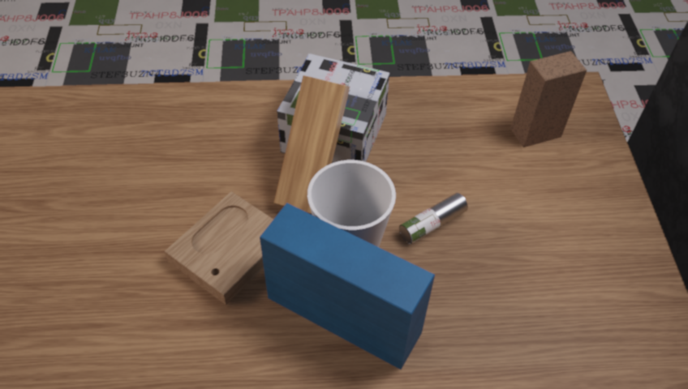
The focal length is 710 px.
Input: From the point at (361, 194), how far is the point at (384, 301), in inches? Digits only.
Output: 5.9
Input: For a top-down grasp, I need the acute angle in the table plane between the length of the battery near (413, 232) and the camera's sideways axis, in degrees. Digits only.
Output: 35
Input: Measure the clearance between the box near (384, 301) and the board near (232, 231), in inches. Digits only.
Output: 0.8
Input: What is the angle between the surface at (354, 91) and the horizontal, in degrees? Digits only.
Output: 0
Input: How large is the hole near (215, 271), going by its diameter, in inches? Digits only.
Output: 0.3
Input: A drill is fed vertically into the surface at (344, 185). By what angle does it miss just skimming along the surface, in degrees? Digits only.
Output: 8
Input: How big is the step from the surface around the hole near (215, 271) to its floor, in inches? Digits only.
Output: 0.4
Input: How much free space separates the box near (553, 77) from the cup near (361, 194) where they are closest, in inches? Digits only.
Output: 7.5
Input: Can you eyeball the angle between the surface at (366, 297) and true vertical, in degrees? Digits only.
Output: 0
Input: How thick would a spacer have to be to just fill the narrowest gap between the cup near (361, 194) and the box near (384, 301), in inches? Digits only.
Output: 0.3
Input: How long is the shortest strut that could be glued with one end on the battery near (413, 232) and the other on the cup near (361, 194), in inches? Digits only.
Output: 0.9
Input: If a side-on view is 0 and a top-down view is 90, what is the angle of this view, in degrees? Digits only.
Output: 52
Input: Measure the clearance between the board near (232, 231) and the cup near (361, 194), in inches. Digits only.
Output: 1.1
